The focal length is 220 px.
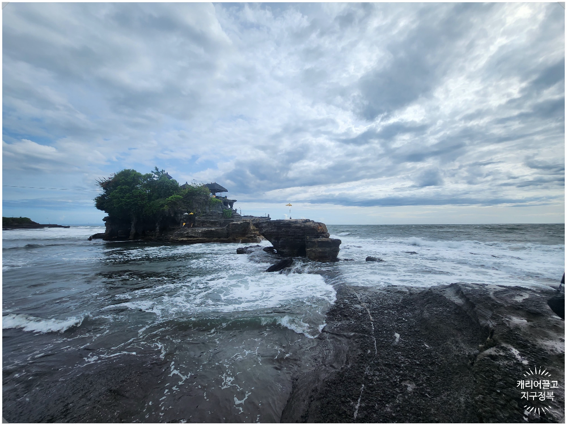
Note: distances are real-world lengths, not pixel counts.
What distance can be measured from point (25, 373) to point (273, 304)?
599 centimetres

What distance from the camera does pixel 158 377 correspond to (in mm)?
4480

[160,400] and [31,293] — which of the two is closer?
[160,400]

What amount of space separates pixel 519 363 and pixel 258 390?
4.64 meters

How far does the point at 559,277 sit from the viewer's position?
31.9ft

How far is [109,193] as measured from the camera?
3712 centimetres

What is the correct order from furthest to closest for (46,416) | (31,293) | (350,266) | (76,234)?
1. (76,234)
2. (350,266)
3. (31,293)
4. (46,416)

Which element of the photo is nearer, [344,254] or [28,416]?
[28,416]

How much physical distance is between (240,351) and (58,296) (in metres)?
8.61

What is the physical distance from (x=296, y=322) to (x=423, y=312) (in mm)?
3605

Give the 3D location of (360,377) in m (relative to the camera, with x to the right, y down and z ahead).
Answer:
(1.43, 3.08, 4.16)

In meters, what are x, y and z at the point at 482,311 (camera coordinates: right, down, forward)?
(4.93, 2.45, 5.54)

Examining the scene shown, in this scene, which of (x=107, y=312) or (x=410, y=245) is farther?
(x=410, y=245)

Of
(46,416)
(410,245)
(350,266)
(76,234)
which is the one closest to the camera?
(46,416)

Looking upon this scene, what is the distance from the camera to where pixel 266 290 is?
959cm

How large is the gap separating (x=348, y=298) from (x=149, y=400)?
244 inches

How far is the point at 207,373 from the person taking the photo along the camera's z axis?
4590mm

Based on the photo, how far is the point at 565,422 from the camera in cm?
311

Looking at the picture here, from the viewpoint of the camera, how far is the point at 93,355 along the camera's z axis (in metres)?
5.18

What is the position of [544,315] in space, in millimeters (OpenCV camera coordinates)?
(5952, 2353, 5102)

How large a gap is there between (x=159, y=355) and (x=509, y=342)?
24.2 ft

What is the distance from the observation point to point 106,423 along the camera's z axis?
346 cm

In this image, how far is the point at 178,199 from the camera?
116 ft
